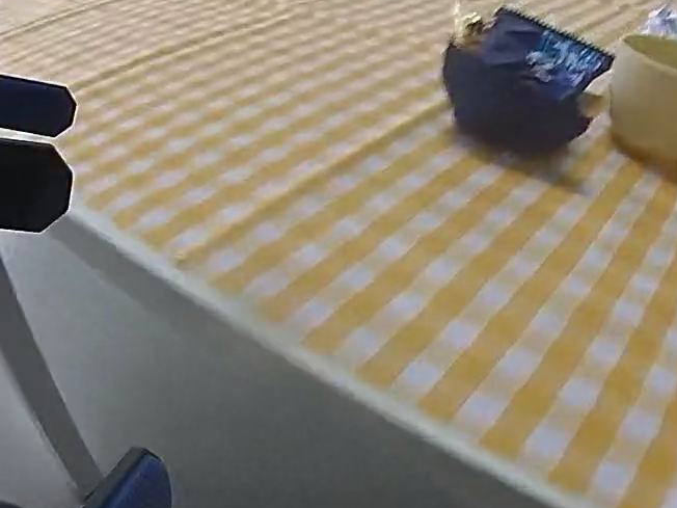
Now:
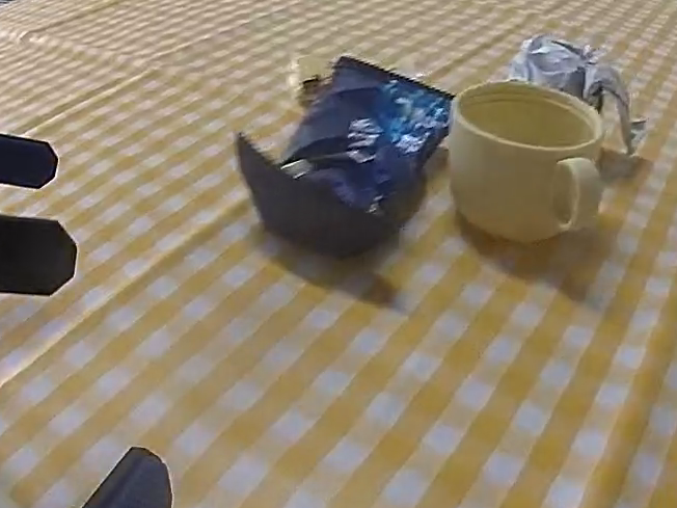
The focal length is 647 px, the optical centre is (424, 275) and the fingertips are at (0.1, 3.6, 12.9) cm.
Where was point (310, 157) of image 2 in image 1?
[499, 74]
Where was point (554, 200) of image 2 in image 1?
out of view
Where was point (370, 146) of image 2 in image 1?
[549, 71]
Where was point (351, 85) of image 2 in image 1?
[516, 28]
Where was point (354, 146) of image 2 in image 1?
[536, 70]
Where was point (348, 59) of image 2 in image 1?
[505, 11]
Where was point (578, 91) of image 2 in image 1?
out of view
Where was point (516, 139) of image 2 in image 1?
out of view
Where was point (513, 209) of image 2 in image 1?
[671, 127]
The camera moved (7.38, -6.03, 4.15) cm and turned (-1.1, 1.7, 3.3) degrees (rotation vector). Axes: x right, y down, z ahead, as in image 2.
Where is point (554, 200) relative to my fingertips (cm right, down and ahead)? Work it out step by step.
Match in image 1: out of view, so can't triangulate
Depth by eye ≈ 26.0 cm
Right of the camera = (x − centre x) × depth / focal length = (554 − 424) × 26.0 / 647 = 5.2 cm
Down from the camera = (y − centre y) × depth / focal length = (200 − 275) × 26.0 / 647 = -3.0 cm
Offset = (right, down, depth) − fingertips = (5.2, -3.0, 26.0) − (0.1, 3.6, 12.9) = (5.1, -6.6, 13.1) cm
Between the fingers? no
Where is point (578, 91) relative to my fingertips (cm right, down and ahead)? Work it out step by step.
Match in image 1: out of view, so can't triangulate
Depth by eye ≈ 31.5 cm
Right of the camera ≈ 7.9 cm
Down from the camera ≈ -9.4 cm
Offset = (right, down, depth) − fingertips = (7.9, -9.4, 31.5) − (0.1, 3.6, 12.9) = (7.8, -13.0, 18.6) cm
Between the fingers? no
